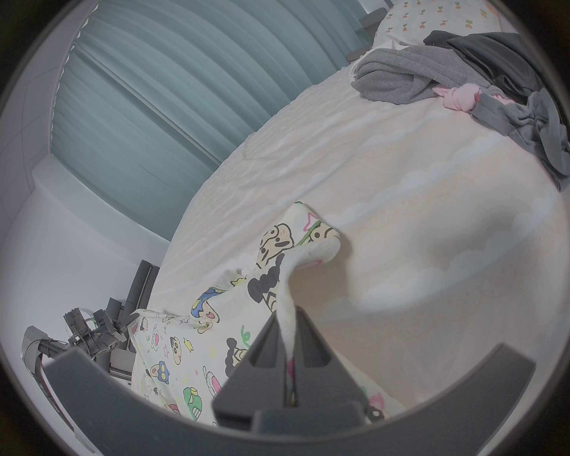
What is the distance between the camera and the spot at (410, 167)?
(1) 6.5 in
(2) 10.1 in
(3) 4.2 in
3
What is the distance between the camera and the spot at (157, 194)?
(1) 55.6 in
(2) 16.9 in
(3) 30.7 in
1
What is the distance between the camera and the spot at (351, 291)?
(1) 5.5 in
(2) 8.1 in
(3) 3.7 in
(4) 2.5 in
3
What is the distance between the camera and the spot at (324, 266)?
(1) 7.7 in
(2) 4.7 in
2
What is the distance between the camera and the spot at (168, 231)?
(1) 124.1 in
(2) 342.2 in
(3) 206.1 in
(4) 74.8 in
4
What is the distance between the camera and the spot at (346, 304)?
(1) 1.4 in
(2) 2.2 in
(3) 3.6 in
3
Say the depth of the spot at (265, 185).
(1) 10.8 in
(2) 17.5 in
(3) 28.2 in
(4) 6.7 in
1
